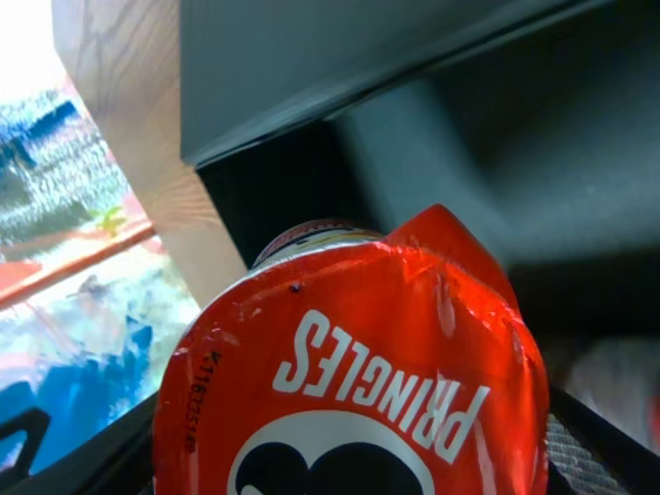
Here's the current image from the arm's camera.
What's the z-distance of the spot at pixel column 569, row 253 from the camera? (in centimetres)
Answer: Approximately 16.1 cm.
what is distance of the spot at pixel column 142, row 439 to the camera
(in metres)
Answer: Somewhere near 0.071 m.
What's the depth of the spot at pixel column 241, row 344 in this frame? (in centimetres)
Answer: About 7.2 cm.
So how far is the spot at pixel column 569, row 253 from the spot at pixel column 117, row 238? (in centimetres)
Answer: 108.6 cm or so.
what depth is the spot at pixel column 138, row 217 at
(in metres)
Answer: It's 1.089 m away.
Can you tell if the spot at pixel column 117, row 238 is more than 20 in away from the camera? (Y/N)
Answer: Y.
